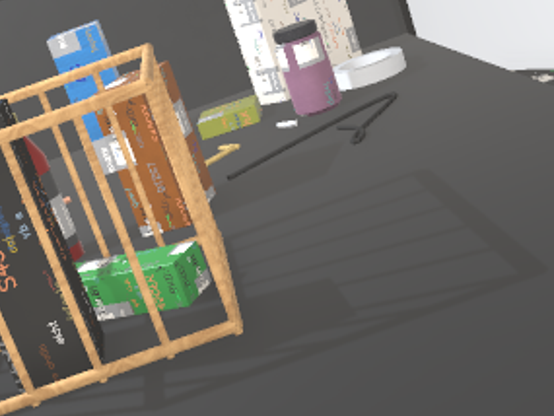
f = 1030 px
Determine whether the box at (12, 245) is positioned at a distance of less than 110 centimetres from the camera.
Yes.
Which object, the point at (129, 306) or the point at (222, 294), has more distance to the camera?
The point at (129, 306).
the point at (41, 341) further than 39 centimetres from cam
Yes.
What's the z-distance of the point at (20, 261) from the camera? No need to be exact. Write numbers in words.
Seventy-four centimetres.
